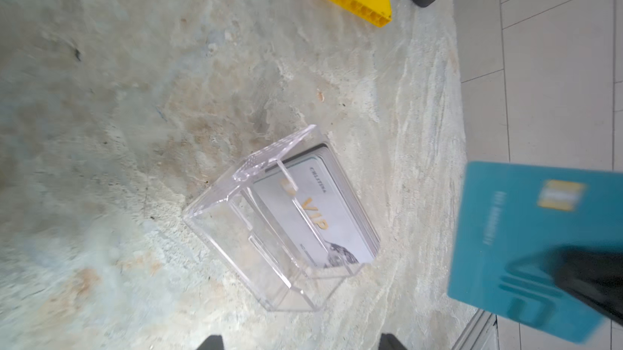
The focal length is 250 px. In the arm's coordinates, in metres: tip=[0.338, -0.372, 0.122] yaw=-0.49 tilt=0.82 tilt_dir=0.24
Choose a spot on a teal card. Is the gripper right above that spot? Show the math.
Teal card: pixel (540, 235)
Going straight down, the gripper lands at: (208, 281)
Error right in the picture: about 0.115 m
Error up in the picture: about 0.034 m
Picture right, in the arm's axes = (cos(yaw), sin(yaw)) = (cos(-0.49), sin(-0.49)) = (0.882, -0.471)
Picture up, in the arm's axes = (-sin(yaw), cos(yaw)) = (0.471, 0.882)
Move = error right * picture right + error up * picture up = 0.115 * (0.882, -0.471) + 0.034 * (0.471, 0.882) = (0.117, -0.024) m
Goal = tip + move = (0.338, -0.372) + (0.117, -0.024) = (0.455, -0.396) m
Length of the move = sqrt(0.117^2 + (-0.024)^2) = 0.119 m
Lined up (within 0.02 m)? 0.119 >= 0.02, so no
